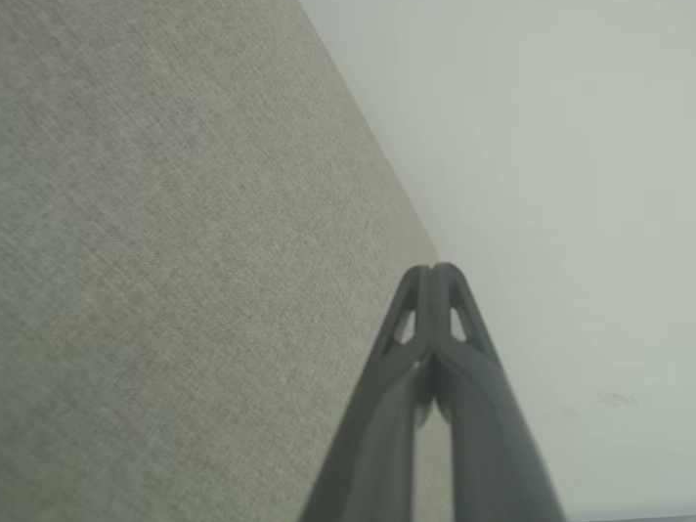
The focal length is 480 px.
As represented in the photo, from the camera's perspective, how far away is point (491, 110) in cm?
55.0

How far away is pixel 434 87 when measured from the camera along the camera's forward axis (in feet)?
1.809

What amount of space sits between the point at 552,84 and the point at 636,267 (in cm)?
30.7

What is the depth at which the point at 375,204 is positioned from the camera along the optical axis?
35.8 cm

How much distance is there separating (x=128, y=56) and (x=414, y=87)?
0.408 m

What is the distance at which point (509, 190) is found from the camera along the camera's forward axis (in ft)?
1.994

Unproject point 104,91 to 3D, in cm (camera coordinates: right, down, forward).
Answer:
(-8.6, -6.1, 19.1)

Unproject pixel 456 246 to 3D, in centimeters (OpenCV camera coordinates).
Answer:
(15.5, -2.1, 68.8)

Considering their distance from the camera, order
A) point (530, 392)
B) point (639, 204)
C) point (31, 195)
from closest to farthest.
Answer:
point (31, 195), point (639, 204), point (530, 392)

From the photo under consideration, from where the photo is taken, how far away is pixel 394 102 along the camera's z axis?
576mm

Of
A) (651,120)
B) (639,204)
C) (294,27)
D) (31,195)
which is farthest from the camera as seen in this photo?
(639,204)

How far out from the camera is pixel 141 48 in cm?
21.1

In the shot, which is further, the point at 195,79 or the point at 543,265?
the point at 543,265

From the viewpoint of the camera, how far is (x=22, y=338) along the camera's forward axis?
0.152m

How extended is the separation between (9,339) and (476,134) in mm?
521

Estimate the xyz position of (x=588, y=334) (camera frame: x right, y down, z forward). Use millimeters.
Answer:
(390, 123, 734)

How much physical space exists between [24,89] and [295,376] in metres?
0.147

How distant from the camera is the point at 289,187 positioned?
0.271 m

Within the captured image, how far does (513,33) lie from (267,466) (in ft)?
1.585

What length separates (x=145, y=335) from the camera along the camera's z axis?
181 millimetres

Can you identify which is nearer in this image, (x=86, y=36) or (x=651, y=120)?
(x=86, y=36)

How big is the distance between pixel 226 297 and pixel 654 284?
661mm
